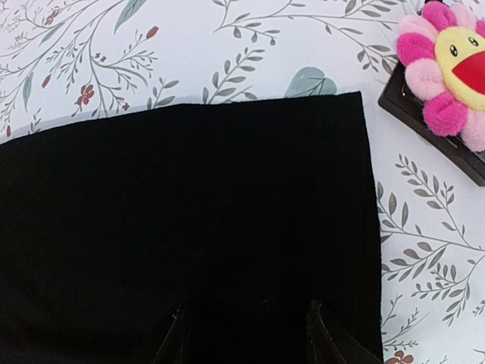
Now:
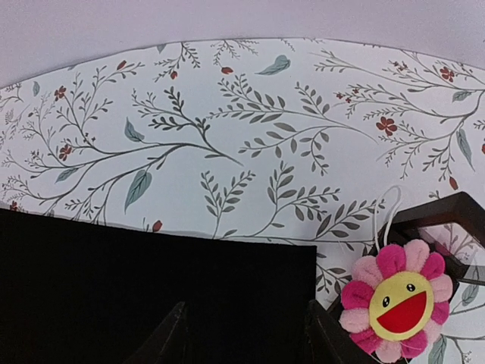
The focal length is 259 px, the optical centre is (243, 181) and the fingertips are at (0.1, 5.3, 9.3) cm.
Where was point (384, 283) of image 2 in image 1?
[444, 33]
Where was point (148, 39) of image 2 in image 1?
out of view
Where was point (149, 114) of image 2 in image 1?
out of view
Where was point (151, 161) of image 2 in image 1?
out of view
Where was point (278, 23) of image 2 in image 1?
out of view
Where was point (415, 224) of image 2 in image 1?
out of view
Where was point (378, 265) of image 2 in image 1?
[427, 18]
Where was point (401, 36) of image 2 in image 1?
out of view
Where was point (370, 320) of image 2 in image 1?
[444, 73]
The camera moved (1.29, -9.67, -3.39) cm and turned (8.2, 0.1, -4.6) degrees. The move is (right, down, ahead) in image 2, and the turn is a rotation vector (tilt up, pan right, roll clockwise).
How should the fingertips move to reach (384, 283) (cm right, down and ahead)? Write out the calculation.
Match in image 1: (444, 33)
Lens distortion: too large to triangulate
Depth ~ 11.4 cm
Right of the camera ~ 7.4 cm
Down from the camera ~ 5.3 cm
Offset = (right, down, depth) - fingertips = (7.4, 5.3, 11.4) - (0.1, 5.3, 9.3) = (7.3, 0.0, 2.1) cm
If I closed now, would that point be between the fingertips? no
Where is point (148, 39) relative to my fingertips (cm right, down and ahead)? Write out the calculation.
Match in image 1: out of view, so can't triangulate
Depth ~ 19.5 cm
Right of the camera ~ -8.4 cm
Down from the camera ~ -12.5 cm
Offset = (right, down, depth) - fingertips = (-8.4, -12.5, 19.5) - (0.1, 5.3, 9.3) = (-8.5, -17.8, 10.2) cm
If I closed now, would that point be between the fingertips? no
